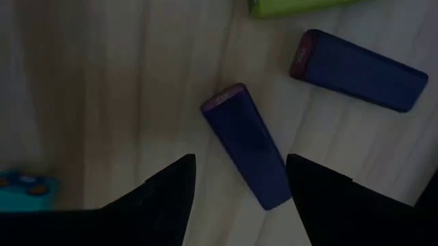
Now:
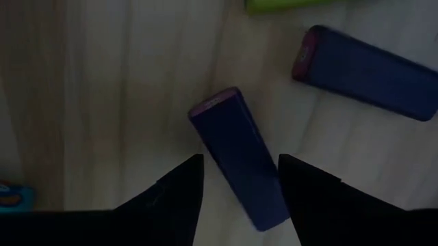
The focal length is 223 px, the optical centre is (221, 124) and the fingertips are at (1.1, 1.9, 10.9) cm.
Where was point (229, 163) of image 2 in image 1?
[238, 149]
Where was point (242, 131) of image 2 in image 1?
[249, 123]
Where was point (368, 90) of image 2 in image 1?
[356, 87]
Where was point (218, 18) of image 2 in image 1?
[225, 21]
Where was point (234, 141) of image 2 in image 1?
[242, 131]
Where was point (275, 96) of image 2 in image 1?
[275, 91]
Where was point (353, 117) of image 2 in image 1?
[343, 110]
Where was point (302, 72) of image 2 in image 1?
[299, 70]
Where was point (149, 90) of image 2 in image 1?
[164, 86]
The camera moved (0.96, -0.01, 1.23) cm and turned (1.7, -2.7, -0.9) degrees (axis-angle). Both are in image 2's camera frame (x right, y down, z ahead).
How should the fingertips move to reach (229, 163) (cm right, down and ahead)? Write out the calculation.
Same point in image 1: (238, 149)
Lens distortion: small
Corrected for the turn = (238, 149) rotated by (-1.7, 2.7, 0.9) degrees = (248, 156)
Parallax in x = 248 − 229 = 19 px
Pixels from centre = 248 − 221 = 27 px
Depth = (focal length × move right − pixels from centre × move ahead) / parallax = (223 × 0.96 − 27 × 1.23) / 19 = (214.08 − 33.21) / 19 = 180.87 / 19 = 9.5 cm
Right of the camera = (x − centre x) × depth / focal length = (229 − 221) × 9.5 / 223 = 0.3 cm
Down from the camera = (y − centre y) × depth / focal length = (163 − 124) × 9.5 / 223 = 1.7 cm
From the fingertips = (right, down, depth) − fingertips = (0.3, 1.7, 9.5) − (1.1, 1.9, 10.9) = (-0.8, -0.2, -1.4) cm
Between the fingers? yes
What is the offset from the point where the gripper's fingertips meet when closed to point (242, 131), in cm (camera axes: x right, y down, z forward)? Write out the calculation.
Same point in image 1: (249, 123)
Lens distortion: small
Corrected for the turn = (249, 123) rotated by (-1.7, 2.7, 0.9) degrees = (260, 130)
Parallax in x = 260 − 242 = 18 px
Pixels from centre = 260 − 221 = 39 px
Depth = (focal length × move right − pixels from centre × move ahead) / parallax = (223 × 0.96 − 39 × 1.23) / 18 = (214.08 − 47.97) / 18 = 166.11 / 18 = 9.2 cm
Right of the camera = (x − centre x) × depth / focal length = (242 − 221) × 9.2 / 223 = 0.9 cm
Down from the camera = (y − centre y) × depth / focal length = (131 − 124) × 9.2 / 223 = 0.3 cm
From the fingertips = (right, down, depth) − fingertips = (0.9, 0.3, 9.2) − (1.1, 1.9, 10.9) = (-0.2, -1.6, -1.7) cm
Between the fingers? no
